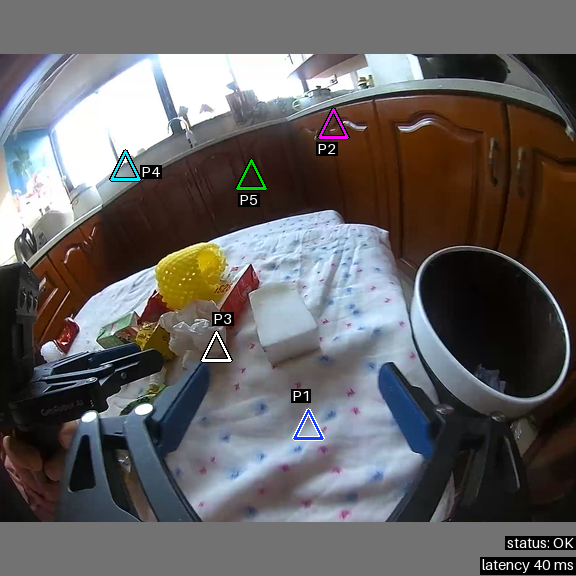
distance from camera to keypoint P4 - 1.288 m.
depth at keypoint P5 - 1.287 m.
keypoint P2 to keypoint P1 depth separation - 0.574 m.
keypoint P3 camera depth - 0.200 m.
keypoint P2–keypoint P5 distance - 0.730 m.
